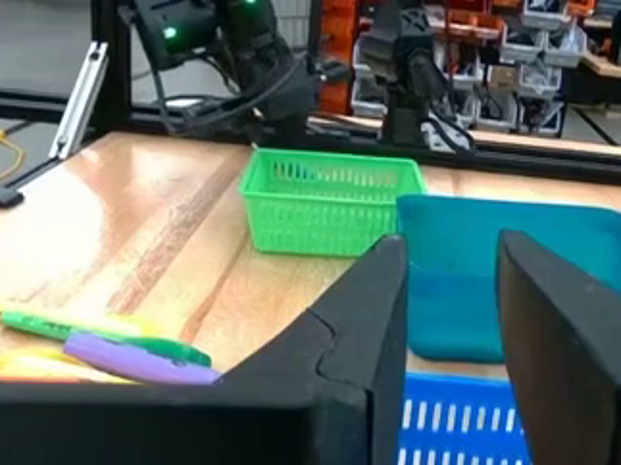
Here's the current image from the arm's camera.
Prompt: Say how far the tool tip is from the teal bin @ (452, 225). [mm] Reply in plain English.
Response: Estimated at 390 mm.

